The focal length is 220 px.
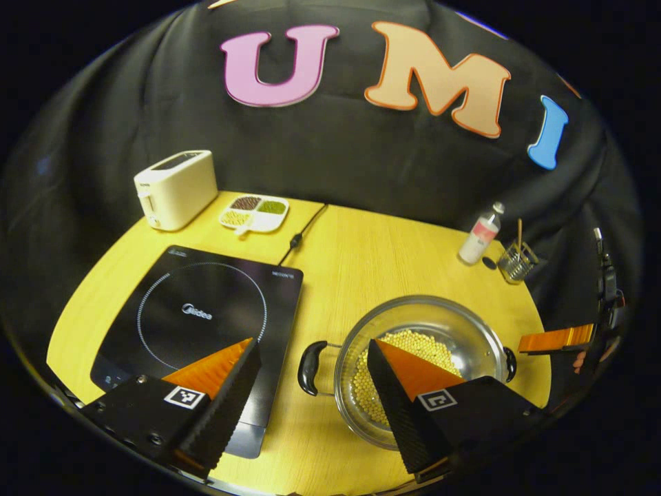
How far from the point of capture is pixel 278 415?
0.195 m

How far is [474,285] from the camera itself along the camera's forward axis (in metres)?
0.426

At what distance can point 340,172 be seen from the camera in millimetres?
518

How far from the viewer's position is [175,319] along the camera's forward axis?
22.5 centimetres

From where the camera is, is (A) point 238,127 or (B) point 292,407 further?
(A) point 238,127

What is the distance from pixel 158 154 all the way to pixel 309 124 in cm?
48.8

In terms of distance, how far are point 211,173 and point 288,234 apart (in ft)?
0.966

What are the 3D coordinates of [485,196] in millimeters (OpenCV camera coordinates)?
(442, -166, 496)

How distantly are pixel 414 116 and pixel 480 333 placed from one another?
502 mm

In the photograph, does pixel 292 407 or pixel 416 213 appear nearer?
pixel 292 407

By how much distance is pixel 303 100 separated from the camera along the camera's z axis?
0.391 meters

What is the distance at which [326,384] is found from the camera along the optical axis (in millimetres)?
246

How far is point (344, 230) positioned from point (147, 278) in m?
0.428

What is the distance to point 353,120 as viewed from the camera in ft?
1.367

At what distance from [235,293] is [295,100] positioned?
471 millimetres

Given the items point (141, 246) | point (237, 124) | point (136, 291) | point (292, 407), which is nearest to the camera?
point (292, 407)

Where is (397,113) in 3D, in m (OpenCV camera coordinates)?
(0.155, -0.340, 0.389)

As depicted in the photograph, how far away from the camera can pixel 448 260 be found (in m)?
0.483

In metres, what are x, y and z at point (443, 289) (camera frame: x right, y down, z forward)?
(0.236, 0.096, 0.406)

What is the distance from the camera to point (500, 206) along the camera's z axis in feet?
1.240

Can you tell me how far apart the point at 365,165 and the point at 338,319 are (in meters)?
0.399

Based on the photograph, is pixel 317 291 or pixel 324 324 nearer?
pixel 324 324

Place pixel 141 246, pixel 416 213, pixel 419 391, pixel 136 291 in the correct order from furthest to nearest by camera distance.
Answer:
pixel 416 213
pixel 141 246
pixel 136 291
pixel 419 391
